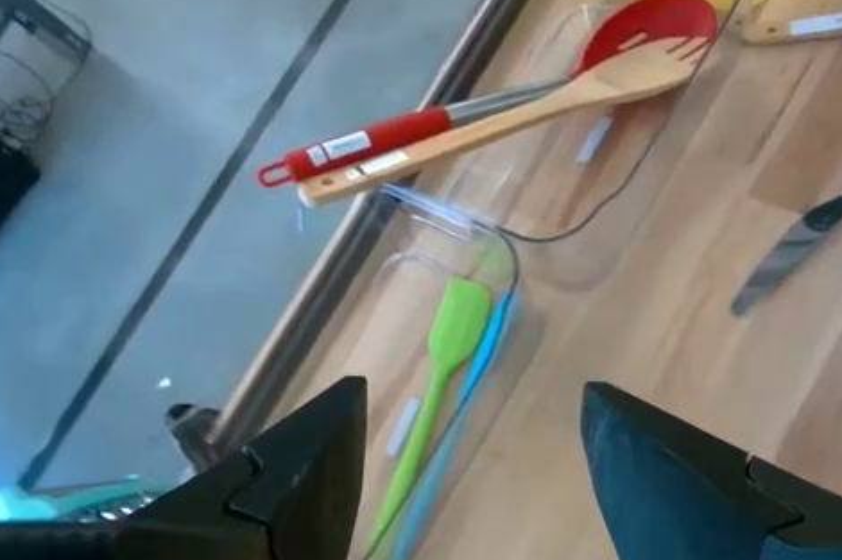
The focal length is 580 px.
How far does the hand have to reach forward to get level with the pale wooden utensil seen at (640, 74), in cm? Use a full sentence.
Depth-wise, along the approach, the pale wooden utensil seen at (640, 74) lies in front of the fingers by 33.2 centimeters.

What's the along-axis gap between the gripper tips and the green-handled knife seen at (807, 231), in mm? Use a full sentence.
The along-axis distance from the fingertips to the green-handled knife seen at (807, 231) works out to 257 millimeters.

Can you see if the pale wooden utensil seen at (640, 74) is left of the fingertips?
no

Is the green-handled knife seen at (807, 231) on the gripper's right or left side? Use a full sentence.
To grasp the green-handled knife seen at (807, 231), the jaws have to slide right.

